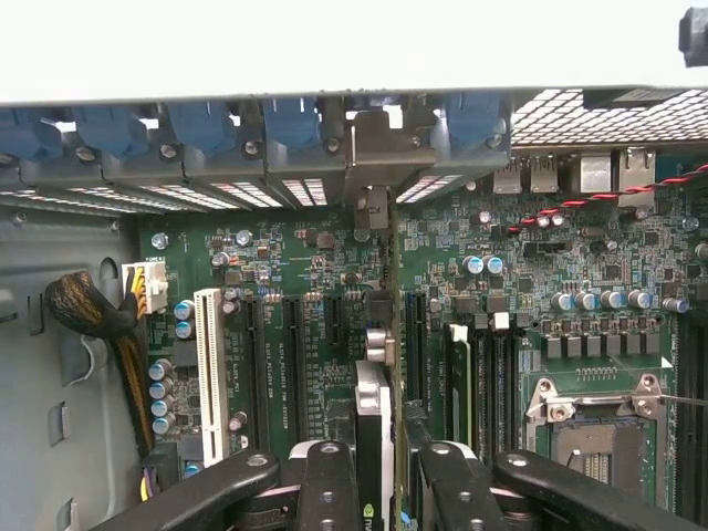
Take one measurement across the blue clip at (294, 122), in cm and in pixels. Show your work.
True span ≈ 1.2 cm
Edge pixels: (265, 124), (318, 121)
Apparent span = sqrt((318 - 265)^2 + (124 - 121)^2) = 53 px
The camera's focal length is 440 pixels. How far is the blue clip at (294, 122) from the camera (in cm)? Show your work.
Distance = focal length * true span / apparent span = 440 * 1.2 / 53 = 10.0 cm
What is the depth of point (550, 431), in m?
0.226
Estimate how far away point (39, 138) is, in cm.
9.6
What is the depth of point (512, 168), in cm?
20.4
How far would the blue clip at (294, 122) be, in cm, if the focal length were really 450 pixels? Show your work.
Distance = focal length * true span / apparent span = 450 * 1.2 / 53 = 10.2 cm
